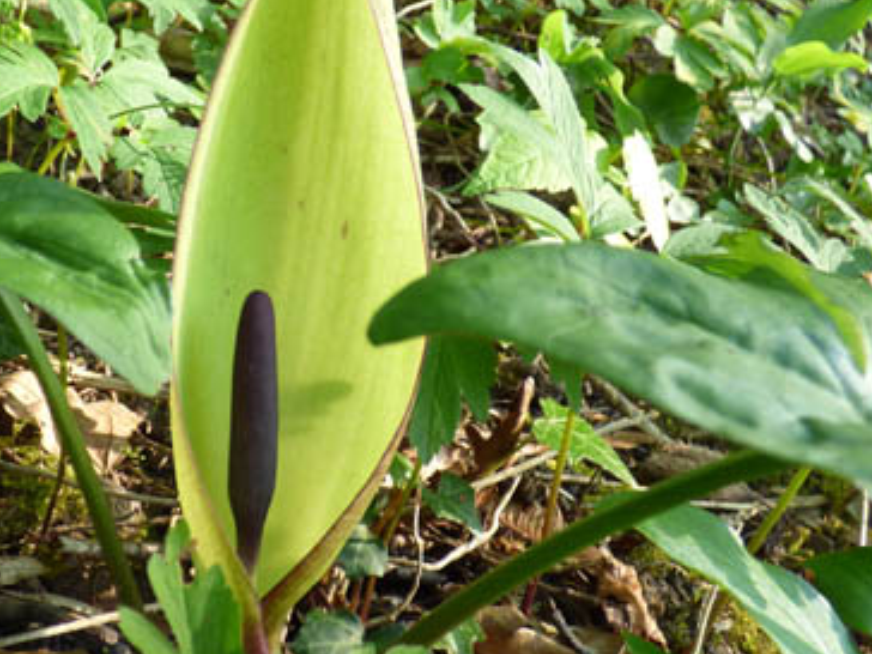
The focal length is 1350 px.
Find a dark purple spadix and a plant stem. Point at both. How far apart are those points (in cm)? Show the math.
Dark purple spadix: at (252, 425), depth ~ 21.4 cm
Plant stem: at (585, 535), depth ~ 19.7 cm
Offset in the image plane ~ 5.1 cm
Depth offset = 21.4 - 19.7 = 1.7 cm
Straight-line distance = sqrt(offset in the image plane**2 + depth offset**2) = sqrt(5.1**2 + 1.7**2) = 5.4 cm
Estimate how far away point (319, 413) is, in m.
0.227
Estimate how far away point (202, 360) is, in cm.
22.1
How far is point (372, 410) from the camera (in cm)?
22.8
